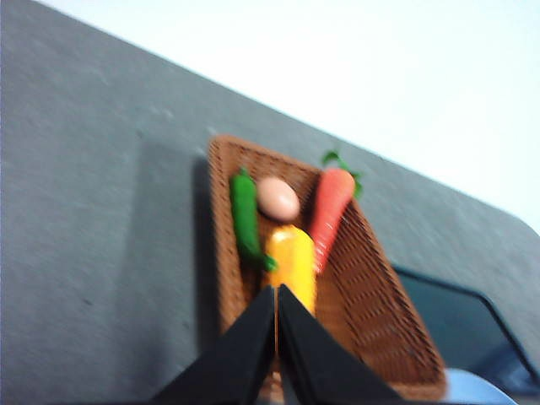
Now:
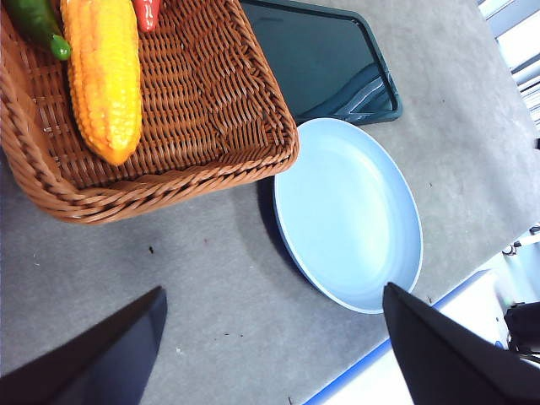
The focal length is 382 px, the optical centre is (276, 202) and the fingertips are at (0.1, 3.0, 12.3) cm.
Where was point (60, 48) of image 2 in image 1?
[272, 264]
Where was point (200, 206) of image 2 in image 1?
out of view
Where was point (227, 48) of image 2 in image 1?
[378, 294]
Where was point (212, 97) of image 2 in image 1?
[359, 331]
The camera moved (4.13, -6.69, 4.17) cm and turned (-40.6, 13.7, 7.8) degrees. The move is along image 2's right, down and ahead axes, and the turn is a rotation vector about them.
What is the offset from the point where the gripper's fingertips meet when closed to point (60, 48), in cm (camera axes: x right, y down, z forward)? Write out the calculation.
Match in image 1: (272, 264)
Lens distortion: small
Corrected for the turn = (272, 264) rotated by (40.6, -13.7, -7.8) degrees = (155, -27)
Shift in x = 155 − 60 = 95 px
Pixels from centre = 155 − 276 = -121 px
Depth = (focal length × move right − pixels from centre × move ahead) ÷ shift = (382 × 4.13 − (-121) × 4.17) ÷ 95 = (1577.66 − (-504.57)) ÷ 95 = 2082.23 ÷ 95 = 21.9 cm
Right of the camera = (x − centre x) × depth ÷ focal length = (60 − 276) × 21.9 ÷ 382 = -12.4 cm
Down from the camera = (y − centre y) × depth ÷ focal length = (48 − 202) × 21.9 ÷ 382 = -8.8 cm
Offset = (right, down, depth) − fingertips = (-12.4, -8.8, 21.9) − (0.1, 3.0, 12.3) = (-12.5, -11.8, 9.6) cm
Between the fingers? no
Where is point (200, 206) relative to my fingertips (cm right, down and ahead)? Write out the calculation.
Match in image 1: out of view, so can't triangulate
Depth by eye ≈ 31.1 cm
Right of the camera = (x − centre x) × depth ÷ focal length = (200 − 276) × 31.1 ÷ 382 = -6.2 cm
Down from the camera = (y − centre y) × depth ÷ focal length = (206 − 202) × 31.1 ÷ 382 = 0.3 cm
Offset = (right, down, depth) − fingertips = (-6.2, 0.3, 31.1) − (0.1, 3.0, 12.3) = (-6.3, -2.7, 18.8) cm
Between the fingers? no
